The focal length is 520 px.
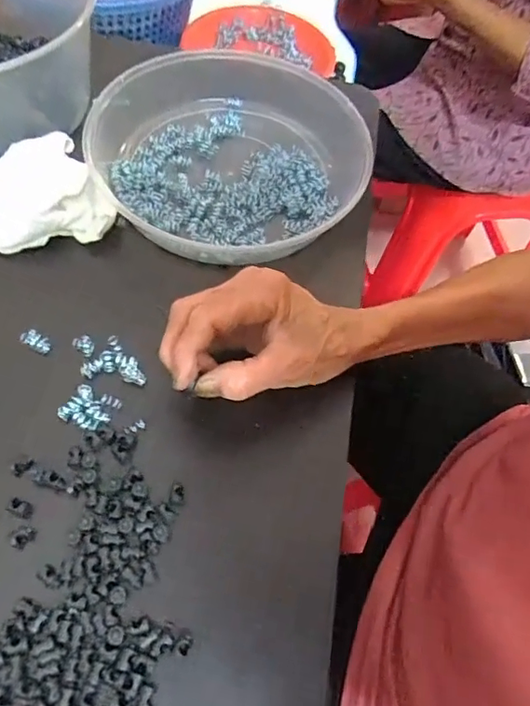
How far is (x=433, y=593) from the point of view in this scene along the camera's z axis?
402mm

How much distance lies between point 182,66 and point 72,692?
1.560 feet

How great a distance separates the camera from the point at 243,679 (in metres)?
0.30

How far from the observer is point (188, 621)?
0.31 meters

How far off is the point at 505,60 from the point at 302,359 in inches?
25.89

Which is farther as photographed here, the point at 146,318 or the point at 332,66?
the point at 332,66

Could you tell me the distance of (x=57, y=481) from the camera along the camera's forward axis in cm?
31.4

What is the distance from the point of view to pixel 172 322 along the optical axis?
31.0cm

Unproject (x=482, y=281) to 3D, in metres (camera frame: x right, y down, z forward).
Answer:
(0.159, -0.052, 0.380)

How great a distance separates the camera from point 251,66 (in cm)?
47.4

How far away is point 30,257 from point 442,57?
0.72 meters

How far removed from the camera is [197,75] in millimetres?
479

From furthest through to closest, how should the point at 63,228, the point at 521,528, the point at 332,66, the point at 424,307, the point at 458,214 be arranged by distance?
the point at 458,214, the point at 332,66, the point at 63,228, the point at 424,307, the point at 521,528

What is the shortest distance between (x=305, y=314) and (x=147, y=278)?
15.9cm

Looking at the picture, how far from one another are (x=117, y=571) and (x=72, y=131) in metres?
0.38

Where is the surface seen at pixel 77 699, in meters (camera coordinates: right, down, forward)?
(-0.093, 0.173, 0.266)

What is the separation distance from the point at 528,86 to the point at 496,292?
17.41 inches

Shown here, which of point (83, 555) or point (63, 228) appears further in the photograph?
point (63, 228)

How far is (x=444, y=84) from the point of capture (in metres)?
0.79

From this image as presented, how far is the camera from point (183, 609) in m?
0.32

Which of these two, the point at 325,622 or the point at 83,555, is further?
the point at 325,622

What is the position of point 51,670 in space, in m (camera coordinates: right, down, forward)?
(-0.108, 0.161, 0.271)

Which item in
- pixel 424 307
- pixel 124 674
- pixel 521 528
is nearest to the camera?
pixel 124 674
